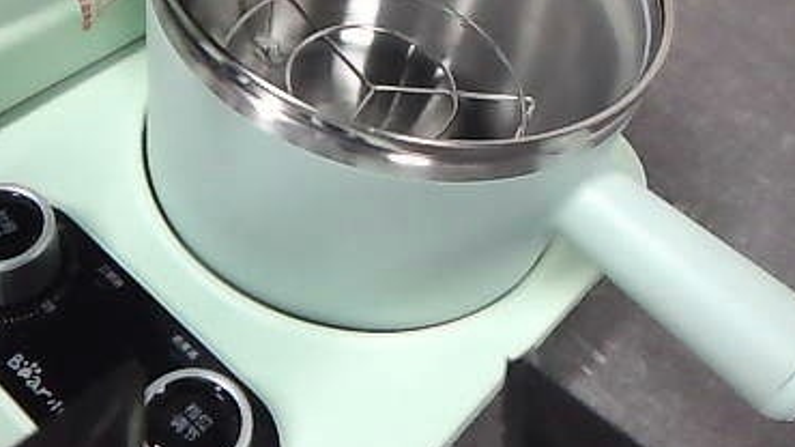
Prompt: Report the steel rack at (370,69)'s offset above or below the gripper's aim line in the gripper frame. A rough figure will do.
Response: down 2 cm

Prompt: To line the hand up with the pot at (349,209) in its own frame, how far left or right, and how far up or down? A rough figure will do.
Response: right 1 cm, down 3 cm

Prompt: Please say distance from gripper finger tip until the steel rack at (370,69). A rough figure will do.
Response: approximately 24 cm

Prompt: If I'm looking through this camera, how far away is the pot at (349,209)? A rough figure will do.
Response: approximately 26 cm

